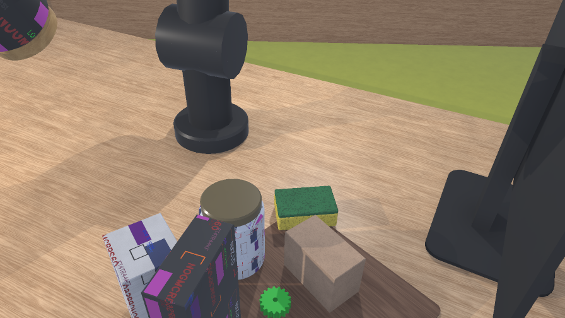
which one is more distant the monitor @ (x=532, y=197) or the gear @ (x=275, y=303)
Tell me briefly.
The gear lies farther out.
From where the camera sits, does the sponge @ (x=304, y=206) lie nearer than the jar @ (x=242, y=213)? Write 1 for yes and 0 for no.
0
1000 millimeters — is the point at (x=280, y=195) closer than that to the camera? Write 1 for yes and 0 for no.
1
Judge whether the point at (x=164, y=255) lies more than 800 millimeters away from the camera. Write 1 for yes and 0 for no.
0
